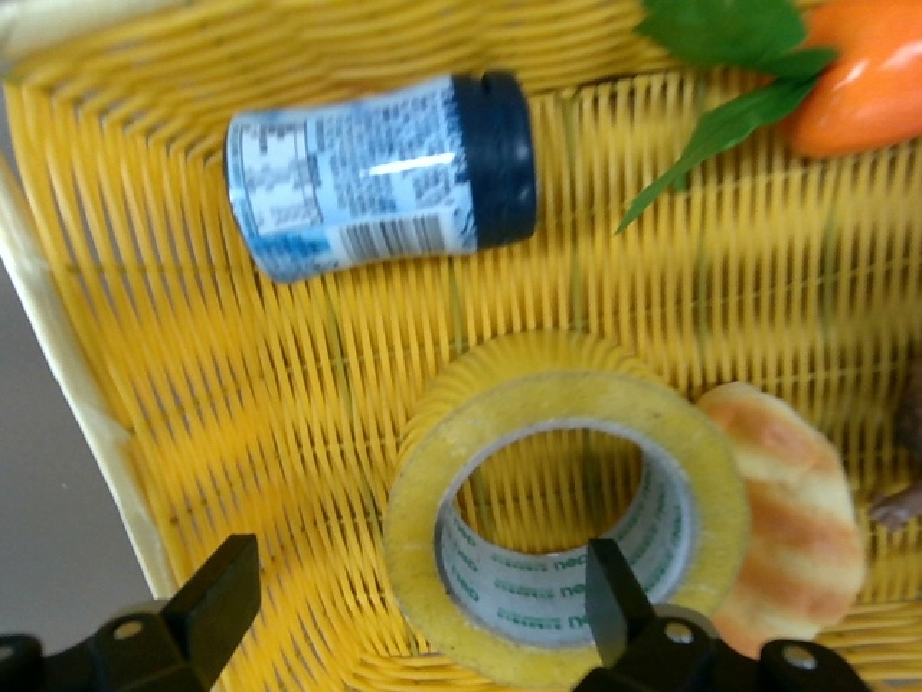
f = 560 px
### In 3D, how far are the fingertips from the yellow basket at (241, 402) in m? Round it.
0.09

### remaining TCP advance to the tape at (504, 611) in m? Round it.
0.02

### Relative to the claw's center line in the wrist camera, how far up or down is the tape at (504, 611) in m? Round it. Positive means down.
+0.03

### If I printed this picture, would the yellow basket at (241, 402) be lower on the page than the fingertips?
no

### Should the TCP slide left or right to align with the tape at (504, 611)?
right

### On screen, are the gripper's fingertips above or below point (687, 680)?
above

